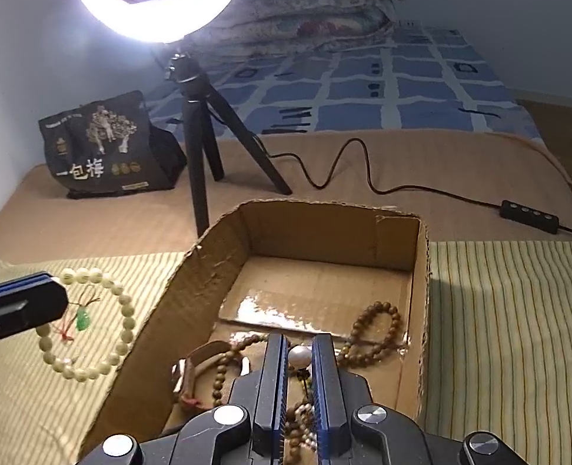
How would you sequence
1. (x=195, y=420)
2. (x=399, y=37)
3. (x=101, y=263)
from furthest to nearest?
(x=399, y=37)
(x=101, y=263)
(x=195, y=420)

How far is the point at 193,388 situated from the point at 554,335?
0.909ft

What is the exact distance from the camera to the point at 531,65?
1.192 meters

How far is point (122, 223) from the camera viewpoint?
45.4 cm

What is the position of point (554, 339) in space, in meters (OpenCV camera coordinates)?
(0.206, 0.080, 0.214)

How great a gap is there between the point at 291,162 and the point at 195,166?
0.158 meters

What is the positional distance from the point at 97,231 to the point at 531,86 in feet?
5.603

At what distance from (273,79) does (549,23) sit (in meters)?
1.264

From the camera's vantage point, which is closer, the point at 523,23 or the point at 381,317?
the point at 381,317

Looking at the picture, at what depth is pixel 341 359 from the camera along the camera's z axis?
0.240m

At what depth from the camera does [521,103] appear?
1274 mm

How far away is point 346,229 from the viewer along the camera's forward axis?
29.6 cm

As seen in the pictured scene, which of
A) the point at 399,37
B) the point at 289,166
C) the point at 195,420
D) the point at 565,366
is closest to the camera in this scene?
the point at 195,420

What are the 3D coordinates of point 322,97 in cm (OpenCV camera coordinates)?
(7.1, -27.3, 69.4)

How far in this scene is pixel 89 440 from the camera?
0.167 m

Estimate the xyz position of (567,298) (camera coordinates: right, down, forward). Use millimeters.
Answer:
(240, 53, 237)

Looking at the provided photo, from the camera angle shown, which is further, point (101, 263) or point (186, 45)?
point (101, 263)

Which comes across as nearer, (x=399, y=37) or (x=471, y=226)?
(x=471, y=226)

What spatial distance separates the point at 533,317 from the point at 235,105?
0.673 metres

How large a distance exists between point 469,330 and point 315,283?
134 millimetres

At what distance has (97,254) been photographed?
41.4 centimetres

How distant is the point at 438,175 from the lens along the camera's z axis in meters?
0.406

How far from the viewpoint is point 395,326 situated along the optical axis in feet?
0.832
